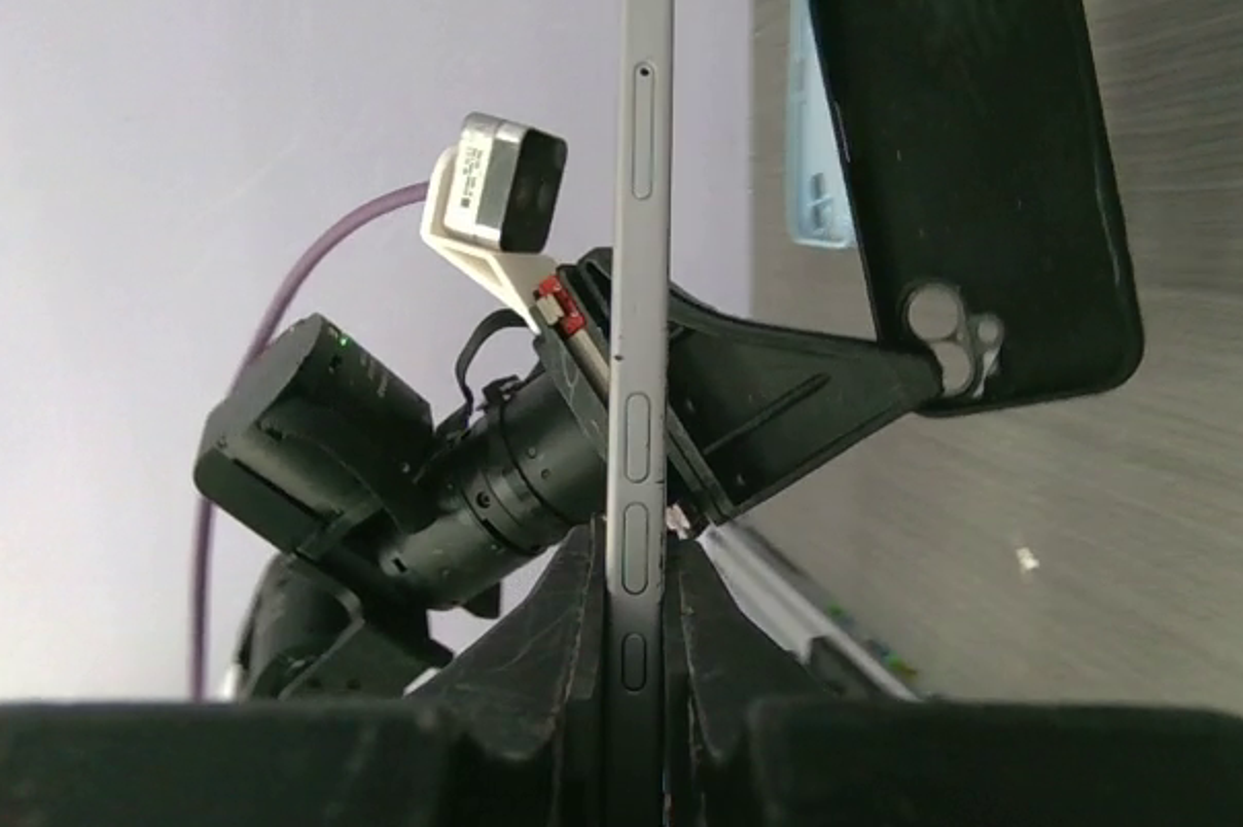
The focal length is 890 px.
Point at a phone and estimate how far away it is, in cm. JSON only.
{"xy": [949, 36], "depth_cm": 26.6}
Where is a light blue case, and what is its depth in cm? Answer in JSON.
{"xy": [815, 204], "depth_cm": 54.4}
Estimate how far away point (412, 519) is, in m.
0.321
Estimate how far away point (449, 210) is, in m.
0.300
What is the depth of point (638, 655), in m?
0.106
